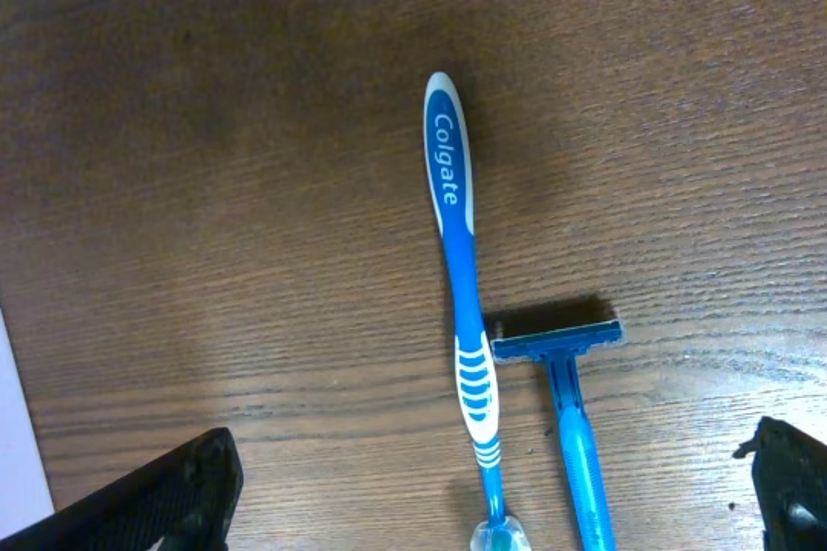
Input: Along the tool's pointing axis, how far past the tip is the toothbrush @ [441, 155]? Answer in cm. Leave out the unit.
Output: 7.5
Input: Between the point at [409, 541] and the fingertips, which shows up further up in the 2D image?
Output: the fingertips
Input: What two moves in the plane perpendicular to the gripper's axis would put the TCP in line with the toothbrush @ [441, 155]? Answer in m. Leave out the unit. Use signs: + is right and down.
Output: -0.011, -0.042
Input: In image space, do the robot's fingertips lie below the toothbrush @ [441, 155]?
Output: yes
